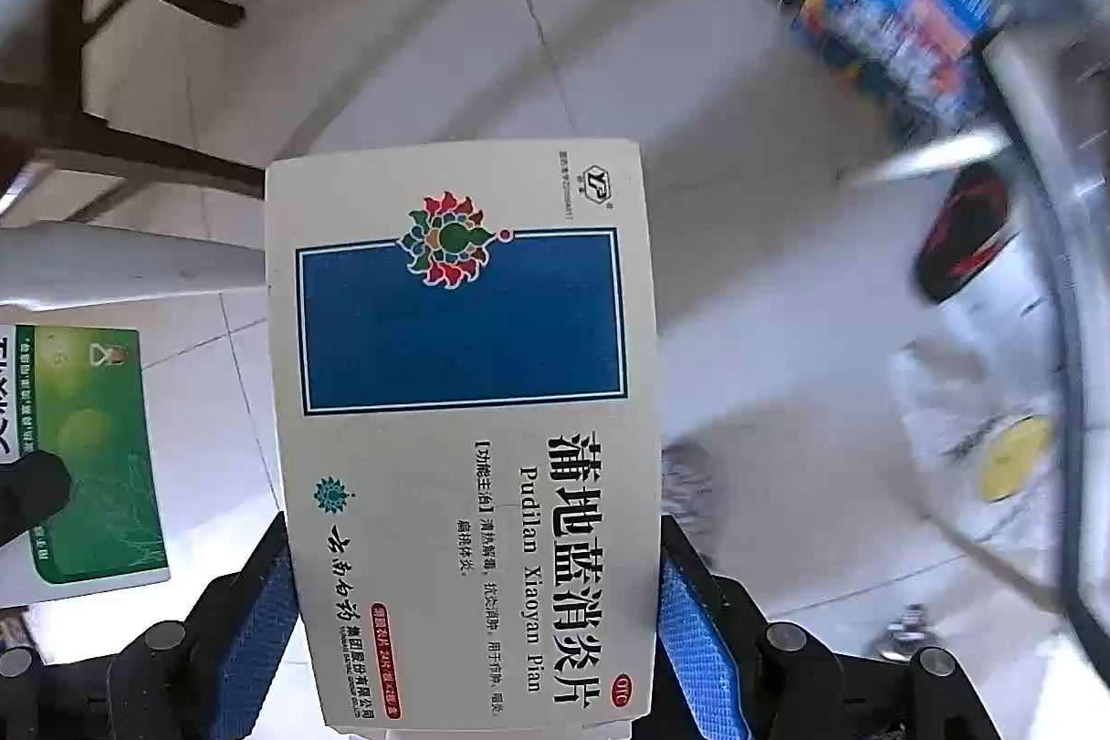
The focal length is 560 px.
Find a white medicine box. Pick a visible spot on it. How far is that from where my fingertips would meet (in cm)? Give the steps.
Where the fingertips would meet: pixel (478, 535), depth ≈ 12.9 cm
White medicine box: pixel (471, 411), depth ≈ 10.6 cm
Ahead = object depth - fingertip depth = 10.6 - 12.9 = -2.3 cm
Right of the fingertips ≈ -0.1 cm
Down from the fingertips ≈ -3.1 cm
Straight-line distance = √(ahead² + right² + down²) = √((-2.3)² + (-0.1)² + (-3.1)²) = 3.9 cm
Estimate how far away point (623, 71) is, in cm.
64.7
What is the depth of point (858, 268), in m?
0.594
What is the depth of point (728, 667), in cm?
7.1
